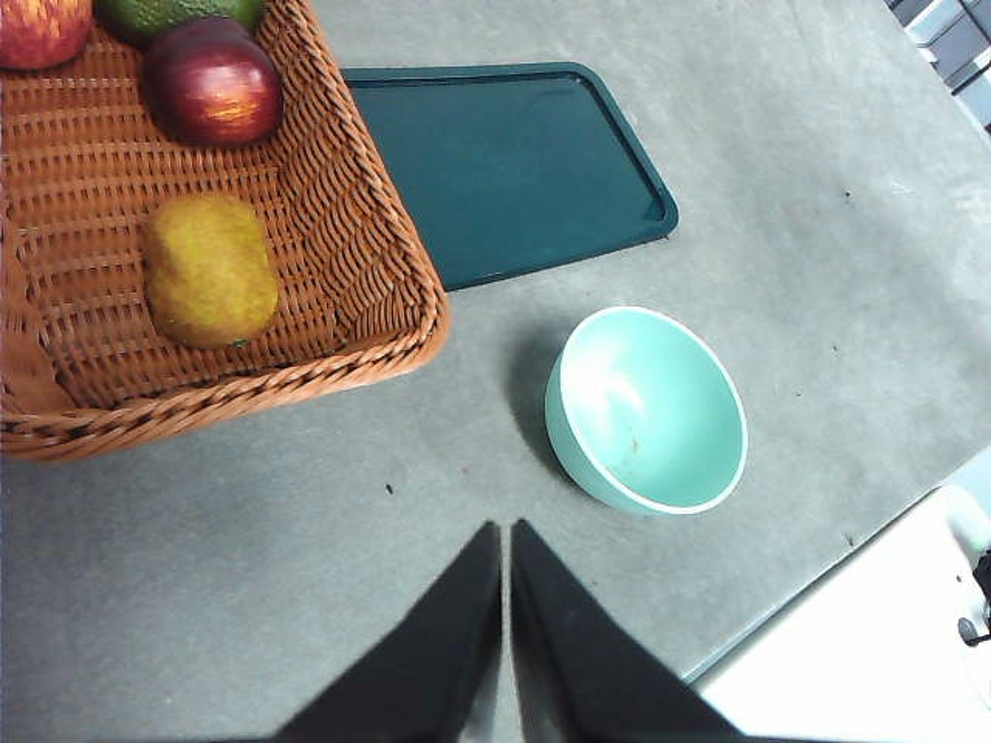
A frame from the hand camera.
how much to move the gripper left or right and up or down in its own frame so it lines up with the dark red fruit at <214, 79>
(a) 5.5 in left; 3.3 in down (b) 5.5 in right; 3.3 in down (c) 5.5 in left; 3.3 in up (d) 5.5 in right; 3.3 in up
c
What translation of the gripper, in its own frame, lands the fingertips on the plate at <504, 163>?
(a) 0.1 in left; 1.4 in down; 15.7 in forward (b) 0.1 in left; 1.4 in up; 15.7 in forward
b
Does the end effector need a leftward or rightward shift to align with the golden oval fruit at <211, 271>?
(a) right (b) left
b
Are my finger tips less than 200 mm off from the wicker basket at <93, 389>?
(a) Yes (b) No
b
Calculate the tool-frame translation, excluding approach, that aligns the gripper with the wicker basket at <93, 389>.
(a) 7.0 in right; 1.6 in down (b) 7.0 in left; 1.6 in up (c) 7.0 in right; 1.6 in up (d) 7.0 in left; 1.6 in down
d
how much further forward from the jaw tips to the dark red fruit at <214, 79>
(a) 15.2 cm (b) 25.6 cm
b
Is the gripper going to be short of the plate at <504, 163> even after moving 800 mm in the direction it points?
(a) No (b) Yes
a
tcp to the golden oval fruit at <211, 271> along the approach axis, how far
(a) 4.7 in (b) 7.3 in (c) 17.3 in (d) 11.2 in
b
